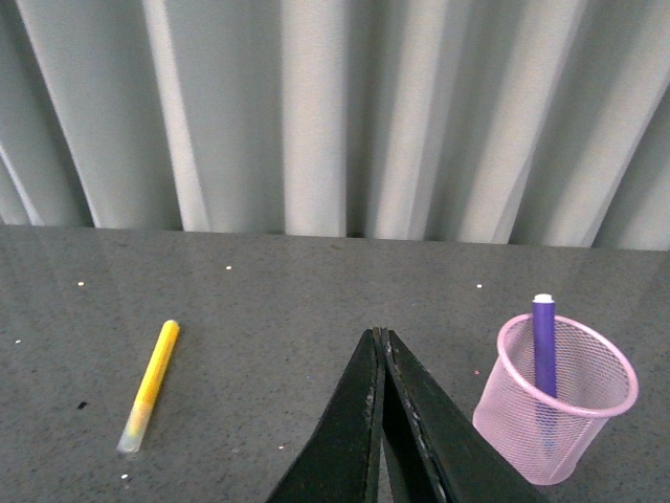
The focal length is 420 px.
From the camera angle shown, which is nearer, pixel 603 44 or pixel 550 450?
pixel 550 450

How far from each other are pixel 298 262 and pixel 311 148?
0.471ft

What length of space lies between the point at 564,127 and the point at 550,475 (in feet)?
1.41

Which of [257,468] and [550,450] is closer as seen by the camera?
[550,450]

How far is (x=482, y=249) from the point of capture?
58.8cm

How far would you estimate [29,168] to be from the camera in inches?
20.87

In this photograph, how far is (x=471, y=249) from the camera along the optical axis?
1.926 ft

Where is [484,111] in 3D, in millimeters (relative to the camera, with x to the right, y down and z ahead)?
(184, -180, 512)

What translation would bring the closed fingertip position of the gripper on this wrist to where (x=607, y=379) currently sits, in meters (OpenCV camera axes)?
(0.185, 0.065, 0.192)

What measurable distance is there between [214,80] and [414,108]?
0.23 metres

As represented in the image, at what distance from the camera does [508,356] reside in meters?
0.32

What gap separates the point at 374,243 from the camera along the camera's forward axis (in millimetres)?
585

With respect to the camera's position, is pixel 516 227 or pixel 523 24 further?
pixel 516 227

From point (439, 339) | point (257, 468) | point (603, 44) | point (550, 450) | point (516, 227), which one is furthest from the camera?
point (516, 227)

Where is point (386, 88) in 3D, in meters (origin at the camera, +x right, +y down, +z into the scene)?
(0.062, -0.202, 0.497)

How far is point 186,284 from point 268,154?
20.1 cm

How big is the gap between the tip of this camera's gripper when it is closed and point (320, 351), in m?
0.32

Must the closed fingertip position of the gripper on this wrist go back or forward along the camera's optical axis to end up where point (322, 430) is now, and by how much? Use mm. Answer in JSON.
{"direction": "back", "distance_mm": 36}

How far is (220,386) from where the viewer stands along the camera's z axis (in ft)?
1.22

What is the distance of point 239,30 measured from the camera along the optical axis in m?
0.46

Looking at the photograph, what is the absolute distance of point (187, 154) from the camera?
515 mm

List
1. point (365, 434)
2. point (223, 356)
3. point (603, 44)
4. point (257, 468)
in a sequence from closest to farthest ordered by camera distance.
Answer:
point (365, 434)
point (257, 468)
point (223, 356)
point (603, 44)

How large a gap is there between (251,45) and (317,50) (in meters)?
0.08

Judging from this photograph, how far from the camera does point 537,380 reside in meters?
0.31

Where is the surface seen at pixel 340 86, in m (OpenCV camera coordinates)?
(0.007, -0.191, 0.466)

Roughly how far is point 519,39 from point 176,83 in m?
0.38

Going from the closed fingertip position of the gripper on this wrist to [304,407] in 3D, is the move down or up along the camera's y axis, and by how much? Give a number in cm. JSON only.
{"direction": "down", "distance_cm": 10.7}
